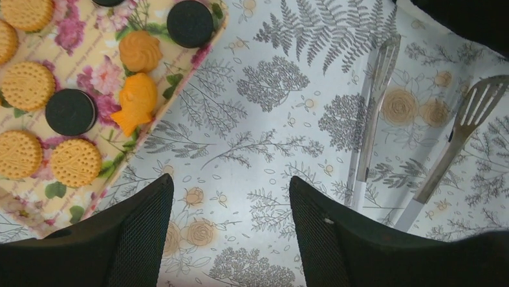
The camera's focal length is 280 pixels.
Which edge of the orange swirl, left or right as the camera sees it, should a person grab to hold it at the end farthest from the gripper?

left

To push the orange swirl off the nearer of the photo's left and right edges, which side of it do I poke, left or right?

right

